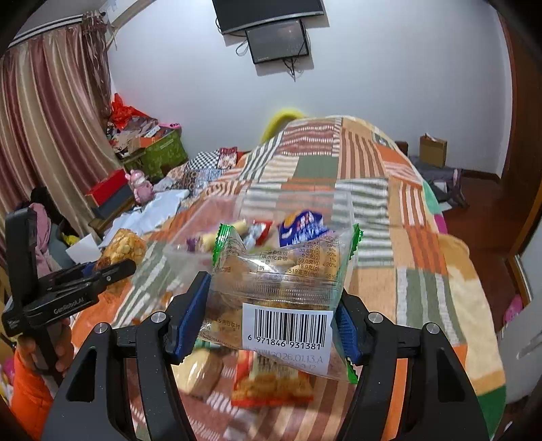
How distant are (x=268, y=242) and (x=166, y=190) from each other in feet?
2.982

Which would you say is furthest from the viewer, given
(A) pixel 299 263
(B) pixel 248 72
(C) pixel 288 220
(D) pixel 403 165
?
(B) pixel 248 72

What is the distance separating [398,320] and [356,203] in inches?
10.34

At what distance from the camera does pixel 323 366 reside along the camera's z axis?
74 millimetres

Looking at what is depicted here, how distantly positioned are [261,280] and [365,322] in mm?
49

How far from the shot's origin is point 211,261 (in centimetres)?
25.5

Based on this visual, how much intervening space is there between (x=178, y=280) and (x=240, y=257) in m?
0.270

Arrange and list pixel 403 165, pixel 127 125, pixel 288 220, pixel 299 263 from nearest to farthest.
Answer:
pixel 299 263 < pixel 288 220 < pixel 403 165 < pixel 127 125

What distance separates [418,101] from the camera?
1034 mm

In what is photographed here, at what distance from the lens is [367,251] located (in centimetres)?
29.2

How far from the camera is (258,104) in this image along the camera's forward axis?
4.686ft

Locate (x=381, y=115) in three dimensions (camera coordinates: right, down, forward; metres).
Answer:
(0.864, -0.810, 1.225)

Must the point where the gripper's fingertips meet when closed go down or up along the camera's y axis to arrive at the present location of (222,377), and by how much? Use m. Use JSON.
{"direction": "down", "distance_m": 0.133}

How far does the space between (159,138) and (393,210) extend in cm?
175.5

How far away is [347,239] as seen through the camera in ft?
0.334

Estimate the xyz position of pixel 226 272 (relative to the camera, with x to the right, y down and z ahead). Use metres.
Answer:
(-0.020, 0.024, 0.103)

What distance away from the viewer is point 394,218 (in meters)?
0.368

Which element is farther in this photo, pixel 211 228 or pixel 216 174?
pixel 216 174

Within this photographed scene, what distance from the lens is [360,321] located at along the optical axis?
7.2 cm

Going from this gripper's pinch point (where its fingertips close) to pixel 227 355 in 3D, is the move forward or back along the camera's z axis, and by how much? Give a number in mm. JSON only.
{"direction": "forward", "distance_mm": 79}

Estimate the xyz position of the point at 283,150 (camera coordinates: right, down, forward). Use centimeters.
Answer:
(5.4, -22.1, 59.6)

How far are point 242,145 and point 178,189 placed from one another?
34.72 inches

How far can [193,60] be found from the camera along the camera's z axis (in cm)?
123.4

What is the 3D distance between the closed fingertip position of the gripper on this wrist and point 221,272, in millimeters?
36

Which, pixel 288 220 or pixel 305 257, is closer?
pixel 305 257

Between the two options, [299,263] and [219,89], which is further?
[219,89]

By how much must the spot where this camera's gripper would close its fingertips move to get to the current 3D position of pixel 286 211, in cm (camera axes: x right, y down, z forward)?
(4.2, -6.4, 29.7)
